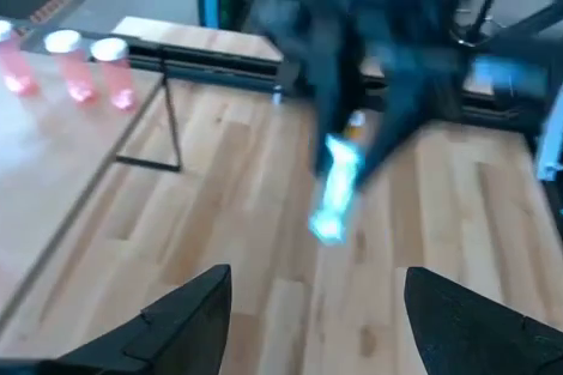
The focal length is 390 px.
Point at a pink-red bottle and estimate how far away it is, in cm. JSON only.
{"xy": [109, 48], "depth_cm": 33.6}
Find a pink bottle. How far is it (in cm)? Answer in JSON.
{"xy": [64, 42], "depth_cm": 34.1}
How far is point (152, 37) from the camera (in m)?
0.737
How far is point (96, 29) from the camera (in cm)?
235.5
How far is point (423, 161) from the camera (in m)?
0.586
